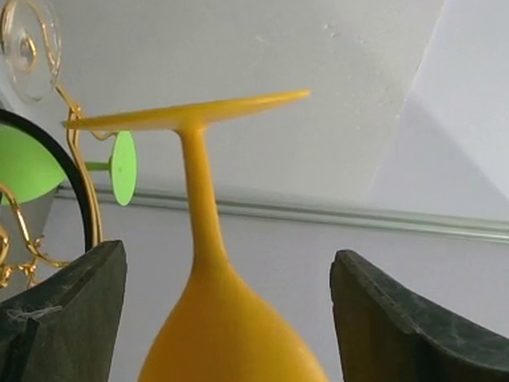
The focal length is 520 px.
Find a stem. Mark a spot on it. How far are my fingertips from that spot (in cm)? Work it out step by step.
Where the fingertips would meet: at (226, 254), depth ≈ 14.9 cm
Stem: at (209, 249), depth ≈ 17.2 cm
Ahead = object depth - fingertip depth = 17.2 - 14.9 = 2.3 cm
Right of the fingertips ≈ -0.6 cm
Down from the fingertips ≈ 0.1 cm
Straight-line distance = sqrt(ahead^2 + right^2 + down^2) = sqrt(2.3^2 + (-0.6)^2 + 0.1^2) = 2.4 cm
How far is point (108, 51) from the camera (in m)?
0.68
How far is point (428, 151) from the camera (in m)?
0.80
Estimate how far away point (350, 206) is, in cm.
97.7
